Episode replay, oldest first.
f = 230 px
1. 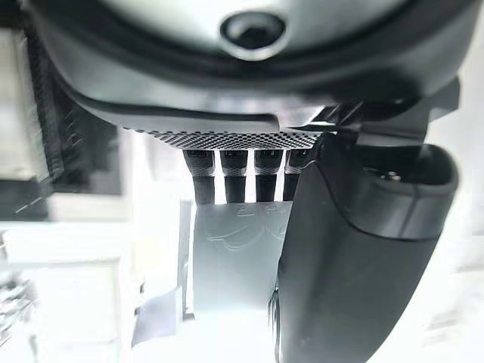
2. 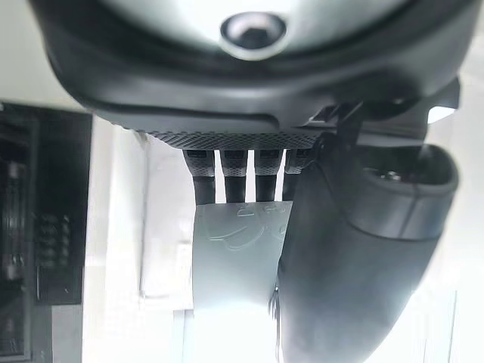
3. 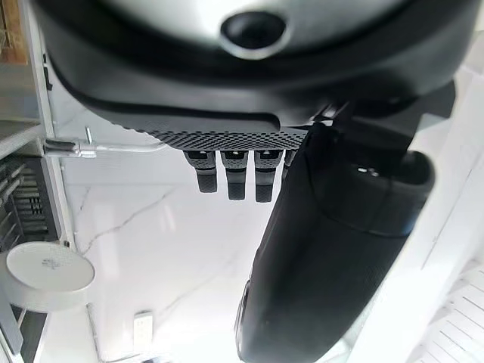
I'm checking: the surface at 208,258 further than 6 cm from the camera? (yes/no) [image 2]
Yes
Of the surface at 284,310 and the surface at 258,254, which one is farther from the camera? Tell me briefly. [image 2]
Farther: the surface at 258,254
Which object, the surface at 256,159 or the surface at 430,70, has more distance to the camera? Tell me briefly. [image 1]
The surface at 256,159 is more distant.
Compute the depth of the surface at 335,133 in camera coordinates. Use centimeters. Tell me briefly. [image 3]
Depth: 5.7 cm.
